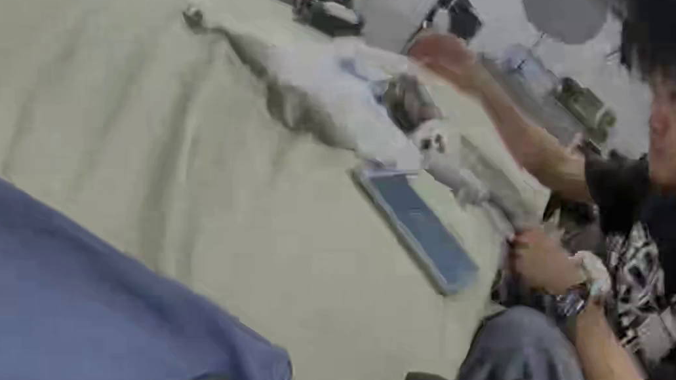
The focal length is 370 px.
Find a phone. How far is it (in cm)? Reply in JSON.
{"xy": [441, 258], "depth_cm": 33.9}
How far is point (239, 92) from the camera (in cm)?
36.2
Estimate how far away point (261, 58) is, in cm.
40.8
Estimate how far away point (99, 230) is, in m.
0.182
